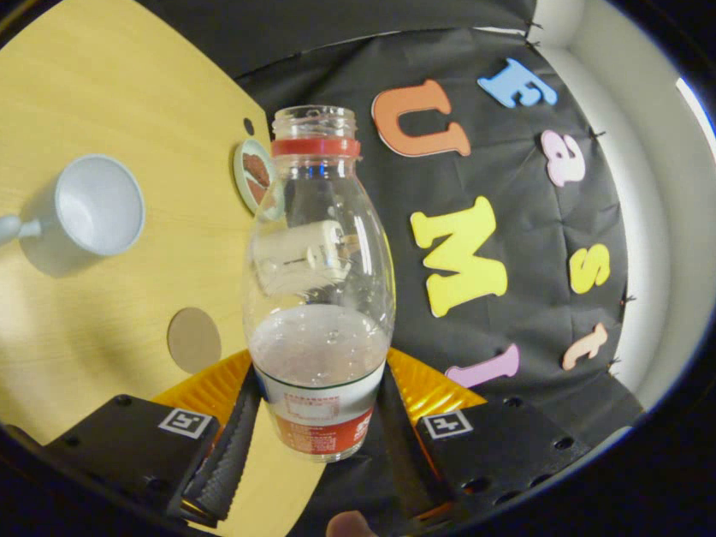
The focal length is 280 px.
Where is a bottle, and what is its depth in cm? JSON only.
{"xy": [320, 270], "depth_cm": 9.0}
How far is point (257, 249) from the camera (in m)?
0.10
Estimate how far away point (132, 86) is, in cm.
32.1
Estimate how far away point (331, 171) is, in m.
0.09
